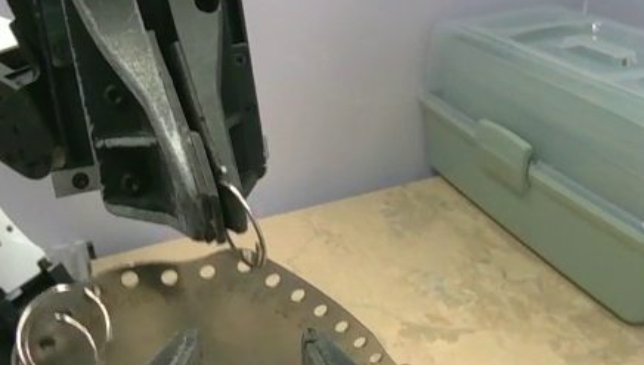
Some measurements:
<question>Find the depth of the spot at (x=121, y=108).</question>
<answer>Estimated at 200 mm.</answer>
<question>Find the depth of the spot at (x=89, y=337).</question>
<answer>Estimated at 163 mm.</answer>
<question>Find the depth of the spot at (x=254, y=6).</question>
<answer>Estimated at 774 mm.</answer>
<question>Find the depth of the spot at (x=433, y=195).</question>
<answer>Estimated at 889 mm.</answer>
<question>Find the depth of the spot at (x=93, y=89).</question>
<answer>Estimated at 204 mm.</answer>
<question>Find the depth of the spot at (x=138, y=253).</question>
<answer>Estimated at 797 mm.</answer>
